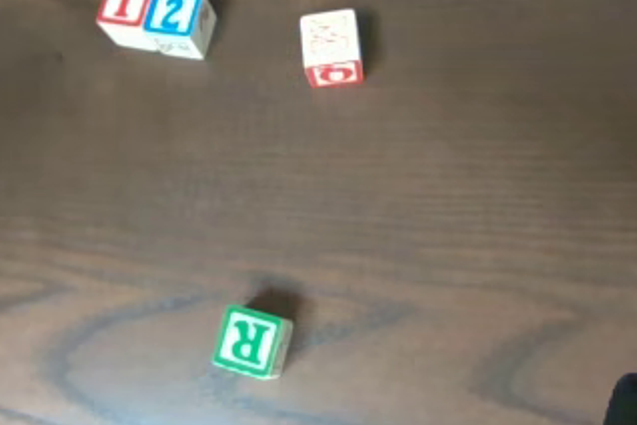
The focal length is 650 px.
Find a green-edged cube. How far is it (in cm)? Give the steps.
Pixel: (253, 343)
Opposite edges: (221, 334), (285, 352)
Span in pixels = sqrt((285 - 221)**2 + (352 - 334)**2) = 66 px
Actual span ~ 3.2 cm
Depth = focal length * actual span / span in pixels = 650 * 3.2 / 66 = 31.5 cm
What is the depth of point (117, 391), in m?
0.351
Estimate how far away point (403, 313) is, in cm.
33.2
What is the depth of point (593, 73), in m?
0.344
